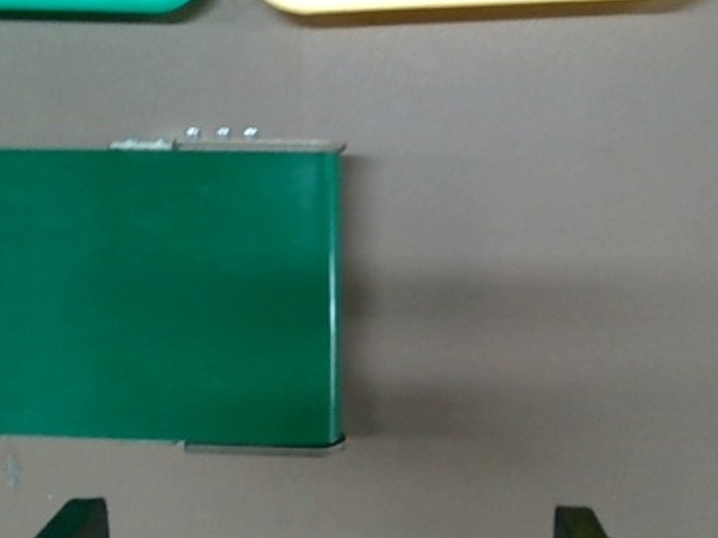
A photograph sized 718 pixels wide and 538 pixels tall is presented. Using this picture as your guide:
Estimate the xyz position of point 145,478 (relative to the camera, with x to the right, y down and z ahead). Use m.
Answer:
(-0.132, 0.130, 0.479)

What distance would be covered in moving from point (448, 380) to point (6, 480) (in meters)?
0.286

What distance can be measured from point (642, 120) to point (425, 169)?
124 mm

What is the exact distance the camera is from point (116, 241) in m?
0.378

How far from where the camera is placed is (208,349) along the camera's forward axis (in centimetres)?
38.5

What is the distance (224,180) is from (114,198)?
5.5 centimetres

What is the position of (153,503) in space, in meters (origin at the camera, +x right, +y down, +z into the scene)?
(-0.128, 0.147, 0.482)

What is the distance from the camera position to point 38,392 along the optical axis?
39.5 cm

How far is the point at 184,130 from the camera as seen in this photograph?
436 mm

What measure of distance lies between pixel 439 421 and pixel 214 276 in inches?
6.59

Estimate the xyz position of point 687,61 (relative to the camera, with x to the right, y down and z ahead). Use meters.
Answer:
(0.181, -0.114, 0.405)

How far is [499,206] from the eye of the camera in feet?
1.406

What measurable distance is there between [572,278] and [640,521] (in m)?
0.158

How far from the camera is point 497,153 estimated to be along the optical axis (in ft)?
1.388

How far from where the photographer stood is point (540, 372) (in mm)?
445

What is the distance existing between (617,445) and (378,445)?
0.143 metres

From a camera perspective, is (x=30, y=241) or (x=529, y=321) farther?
(x=529, y=321)

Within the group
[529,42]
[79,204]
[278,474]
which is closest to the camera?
[79,204]

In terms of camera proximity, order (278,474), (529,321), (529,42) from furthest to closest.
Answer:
(278,474), (529,321), (529,42)

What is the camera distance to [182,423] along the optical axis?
39.2cm

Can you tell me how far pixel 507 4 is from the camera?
0.407 m

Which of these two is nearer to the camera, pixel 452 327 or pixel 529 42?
pixel 529 42
